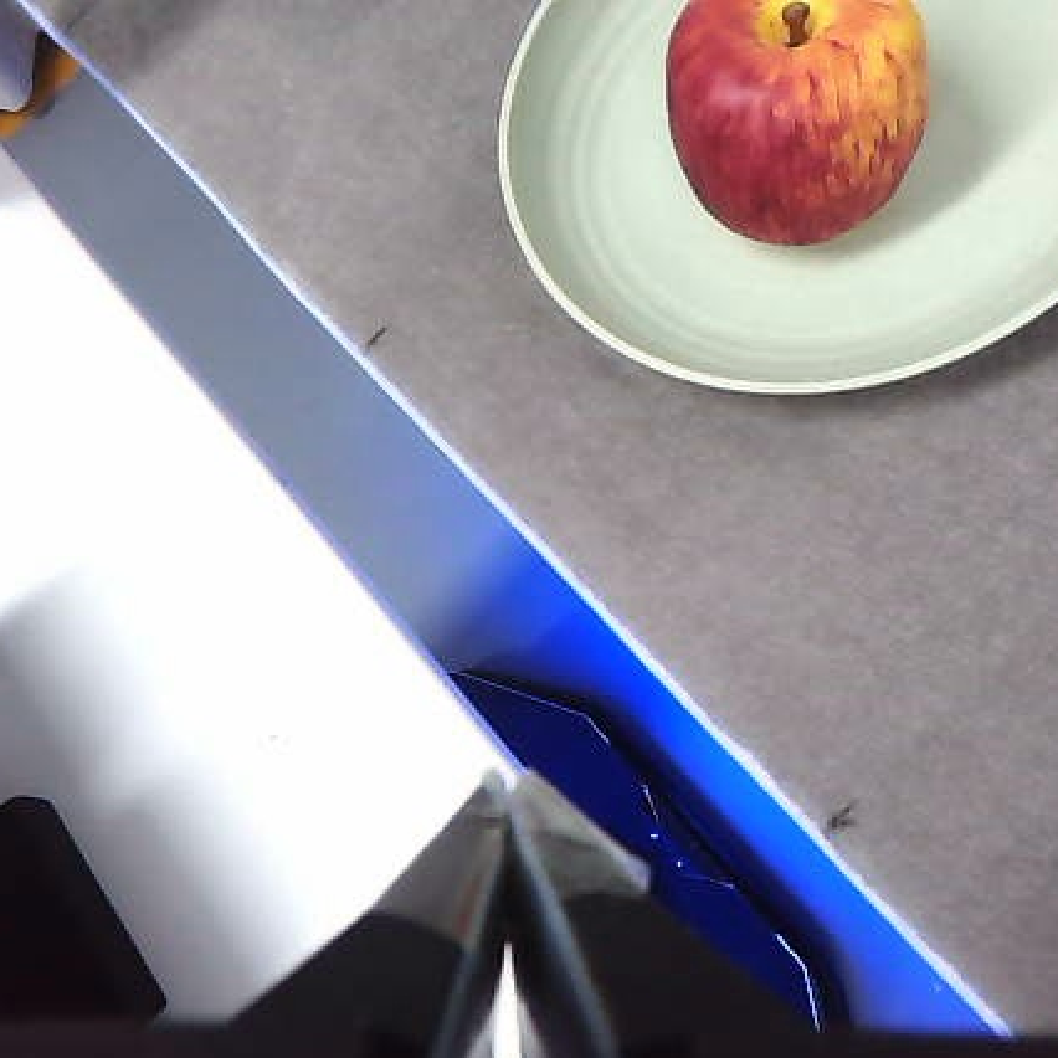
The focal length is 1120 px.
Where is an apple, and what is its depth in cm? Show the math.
Location: (798, 100)
Opposite edges: (669, 122), (925, 122)
Size in the image = 925 - 669 = 256 px
Real size ≈ 6.8 cm
Distance from the camera = focal length × real size / size in the image = 1120 × 6.8 / 256 = 29.8 cm
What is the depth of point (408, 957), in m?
0.089
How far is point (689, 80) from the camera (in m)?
0.304
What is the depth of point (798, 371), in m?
0.330
